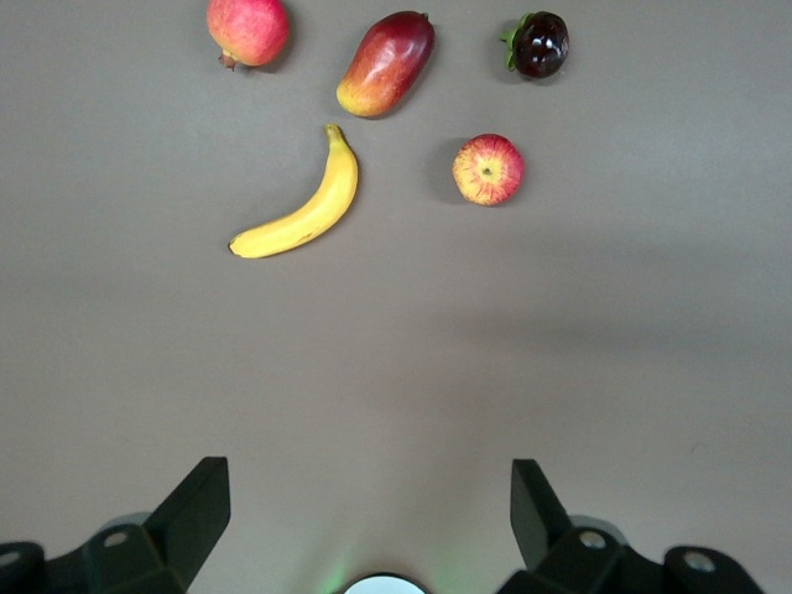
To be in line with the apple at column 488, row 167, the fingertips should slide 4 inches right.
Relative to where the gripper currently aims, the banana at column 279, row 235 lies 5 inches left and 4 inches up.
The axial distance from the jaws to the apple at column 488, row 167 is 14 inches.
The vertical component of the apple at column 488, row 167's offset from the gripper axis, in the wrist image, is 7 inches up.
